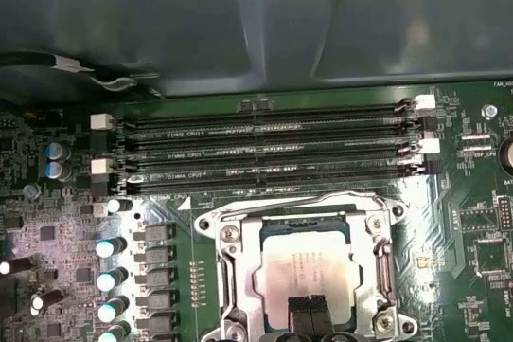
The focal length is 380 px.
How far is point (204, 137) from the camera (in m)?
0.183
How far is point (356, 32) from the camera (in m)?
0.131
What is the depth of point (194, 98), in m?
0.185
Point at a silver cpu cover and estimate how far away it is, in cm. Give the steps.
Position in the image: (338, 258)
Endpoints: (218, 278), (393, 268)
Size in pixels = √((393 - 218)² + (278 - 268)²) = 175 px
Real size ≈ 8.2 cm
Depth = focal length · real size / size in pixels = 380 · 8.2 / 175 = 17.8 cm
